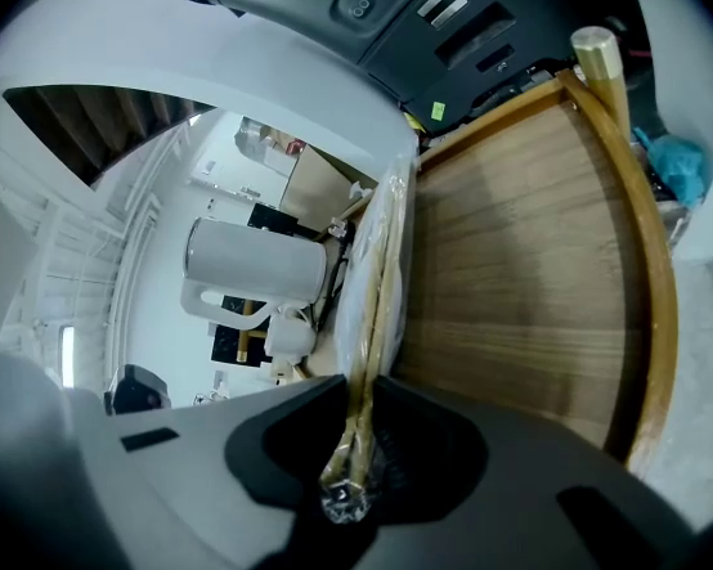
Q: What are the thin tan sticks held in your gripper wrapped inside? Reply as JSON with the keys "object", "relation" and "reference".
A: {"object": "thin tan sticks", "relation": "in", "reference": "clear plastic wrapping"}
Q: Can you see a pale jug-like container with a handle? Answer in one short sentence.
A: Yes, a pale jug-like container with a handle is in view.
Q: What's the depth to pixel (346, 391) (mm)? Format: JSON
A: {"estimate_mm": 100}
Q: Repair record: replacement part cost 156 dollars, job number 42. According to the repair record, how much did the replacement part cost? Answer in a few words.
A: 156 dollars
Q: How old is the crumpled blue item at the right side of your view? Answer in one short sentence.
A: I can't tell its age from the photo.
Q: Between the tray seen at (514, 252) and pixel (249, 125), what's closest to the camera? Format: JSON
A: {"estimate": "tray seen at (514, 252)"}
